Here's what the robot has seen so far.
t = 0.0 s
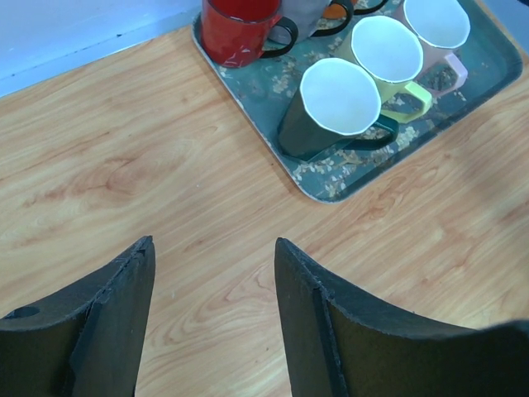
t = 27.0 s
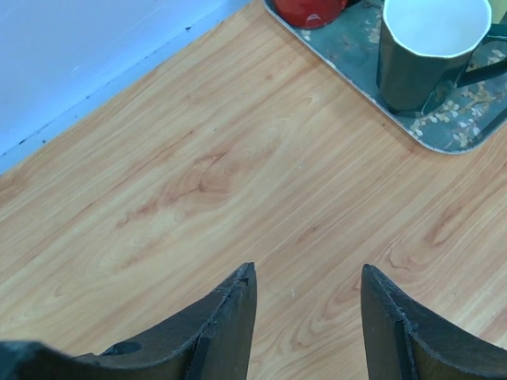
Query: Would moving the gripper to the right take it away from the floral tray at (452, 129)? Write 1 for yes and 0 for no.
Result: 0
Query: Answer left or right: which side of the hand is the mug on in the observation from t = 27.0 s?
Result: right
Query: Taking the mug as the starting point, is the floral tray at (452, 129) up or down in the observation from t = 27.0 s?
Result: down
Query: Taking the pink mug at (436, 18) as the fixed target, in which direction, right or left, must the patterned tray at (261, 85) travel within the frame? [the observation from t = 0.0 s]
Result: right
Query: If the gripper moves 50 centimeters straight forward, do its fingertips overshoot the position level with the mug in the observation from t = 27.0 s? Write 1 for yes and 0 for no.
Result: 1
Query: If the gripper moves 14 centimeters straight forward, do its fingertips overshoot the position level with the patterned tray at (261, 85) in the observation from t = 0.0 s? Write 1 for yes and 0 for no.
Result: 0
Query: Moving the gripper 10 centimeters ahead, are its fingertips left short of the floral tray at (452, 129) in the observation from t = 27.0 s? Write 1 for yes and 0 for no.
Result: 1
